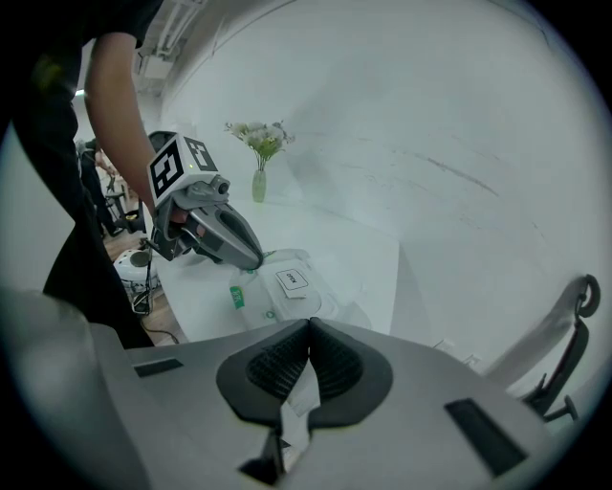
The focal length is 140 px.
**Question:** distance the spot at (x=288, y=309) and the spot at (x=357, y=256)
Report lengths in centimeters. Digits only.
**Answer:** 27.6

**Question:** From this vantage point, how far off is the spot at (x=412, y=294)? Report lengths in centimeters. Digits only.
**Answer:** 57.1

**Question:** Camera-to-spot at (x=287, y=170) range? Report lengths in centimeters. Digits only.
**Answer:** 74.1

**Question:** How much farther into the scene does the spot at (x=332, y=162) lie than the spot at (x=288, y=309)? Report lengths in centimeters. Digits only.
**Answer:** 45.0

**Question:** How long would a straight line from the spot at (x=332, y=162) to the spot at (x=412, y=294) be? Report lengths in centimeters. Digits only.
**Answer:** 71.4

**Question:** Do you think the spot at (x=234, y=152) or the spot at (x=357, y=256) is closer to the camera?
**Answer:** spot at (x=357, y=256)

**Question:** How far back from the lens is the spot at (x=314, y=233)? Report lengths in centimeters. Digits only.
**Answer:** 44.0

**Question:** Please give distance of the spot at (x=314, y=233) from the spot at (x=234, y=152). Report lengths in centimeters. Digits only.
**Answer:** 108.1

